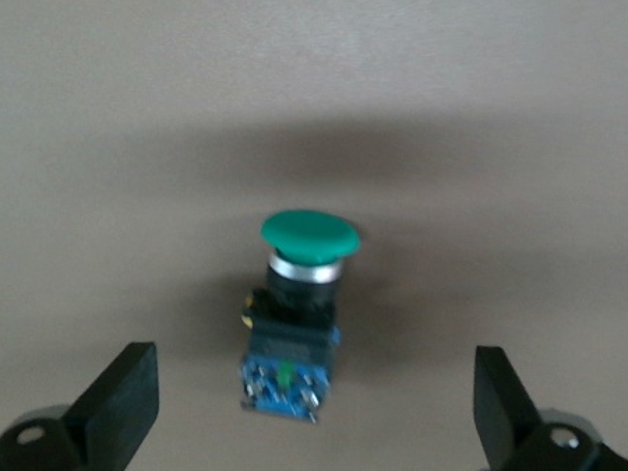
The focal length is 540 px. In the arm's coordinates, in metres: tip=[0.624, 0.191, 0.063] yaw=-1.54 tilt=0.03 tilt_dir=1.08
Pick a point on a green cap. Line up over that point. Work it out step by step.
Green cap: at (307, 238)
Where the gripper would land: (331, 303)
Gap right in the picture ≈ -0.008 m
Gap up in the picture ≈ 0.027 m
Picture right, in the arm's axes = (cos(yaw), sin(yaw)) = (cos(-1.54), sin(-1.54)) = (0.031, -1.000)
Picture up, in the arm's axes = (-sin(yaw), cos(yaw)) = (1.000, 0.031)
Move = gap right · picture right + gap up · picture up = -0.008 · (0.031, -1.000) + 0.027 · (1.000, 0.031) = (0.027, 0.009) m
Target = tip + move = (0.624, 0.191) + (0.027, 0.009) = (0.651, 0.200) m
Distance to move = √(0.027² + 0.009²) = 0.028 m
Lined up to begin with (within 0.02 m)? 0.028 ≥ 0.02, so no
